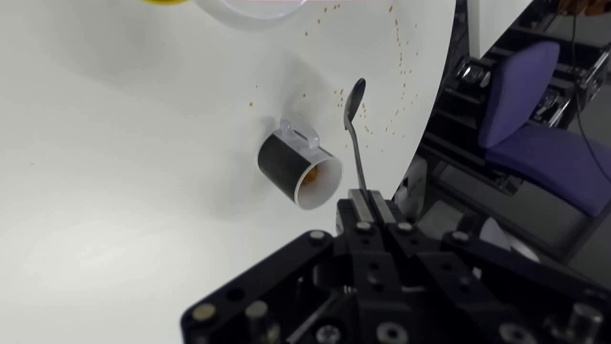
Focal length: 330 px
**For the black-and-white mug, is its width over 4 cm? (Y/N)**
Y.

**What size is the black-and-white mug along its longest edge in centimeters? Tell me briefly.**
About 12.6 cm.

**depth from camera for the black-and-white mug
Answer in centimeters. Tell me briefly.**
The black-and-white mug sits about 42.2 cm away.

